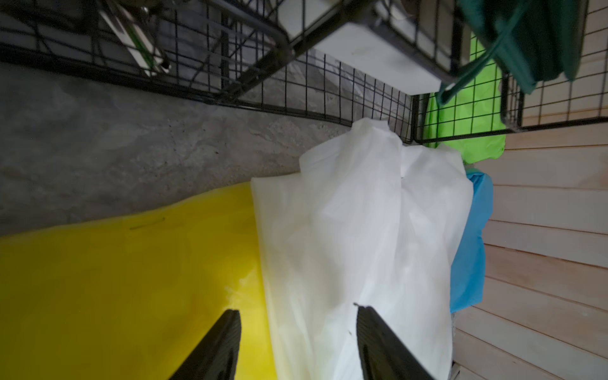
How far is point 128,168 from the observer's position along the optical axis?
0.312 ft

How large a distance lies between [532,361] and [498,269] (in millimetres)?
163

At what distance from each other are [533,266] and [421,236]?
0.424 m

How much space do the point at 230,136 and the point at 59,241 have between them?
0.264 feet

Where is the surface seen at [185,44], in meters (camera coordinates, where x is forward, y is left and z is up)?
(0.100, 0.053, 0.066)

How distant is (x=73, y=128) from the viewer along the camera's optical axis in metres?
0.084

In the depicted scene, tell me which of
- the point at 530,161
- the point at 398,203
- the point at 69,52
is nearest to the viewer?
the point at 69,52

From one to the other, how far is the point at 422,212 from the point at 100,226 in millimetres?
192

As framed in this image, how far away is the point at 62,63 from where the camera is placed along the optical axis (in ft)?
0.257

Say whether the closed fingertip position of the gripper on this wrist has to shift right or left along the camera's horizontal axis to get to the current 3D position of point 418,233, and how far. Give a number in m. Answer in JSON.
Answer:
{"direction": "right", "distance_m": 0.090}

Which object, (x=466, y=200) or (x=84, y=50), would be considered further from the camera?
(x=466, y=200)

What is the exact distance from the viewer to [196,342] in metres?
0.105

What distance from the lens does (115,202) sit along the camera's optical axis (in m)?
0.094

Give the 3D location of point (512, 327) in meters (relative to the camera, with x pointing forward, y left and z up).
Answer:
(0.421, -0.426, -0.248)

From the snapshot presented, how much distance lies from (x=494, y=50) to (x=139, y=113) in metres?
0.153

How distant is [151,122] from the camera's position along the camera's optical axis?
0.322 feet

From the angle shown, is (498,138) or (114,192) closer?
(114,192)

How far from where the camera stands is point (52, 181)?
0.268 feet

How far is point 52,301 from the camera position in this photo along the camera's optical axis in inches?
3.04

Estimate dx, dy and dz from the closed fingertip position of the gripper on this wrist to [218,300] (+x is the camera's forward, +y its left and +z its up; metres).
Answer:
(0.017, 0.042, -0.002)

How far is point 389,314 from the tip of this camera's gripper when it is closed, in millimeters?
74

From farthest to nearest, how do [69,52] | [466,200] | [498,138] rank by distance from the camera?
[498,138], [466,200], [69,52]

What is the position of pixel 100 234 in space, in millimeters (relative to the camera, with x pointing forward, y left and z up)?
(87, 81, -15)

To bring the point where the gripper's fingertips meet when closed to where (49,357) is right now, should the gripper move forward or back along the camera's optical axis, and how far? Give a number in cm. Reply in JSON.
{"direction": "back", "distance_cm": 1.9}

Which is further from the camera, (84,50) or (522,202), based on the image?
(522,202)

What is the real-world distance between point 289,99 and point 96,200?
112mm

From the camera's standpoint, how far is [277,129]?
0.138 m
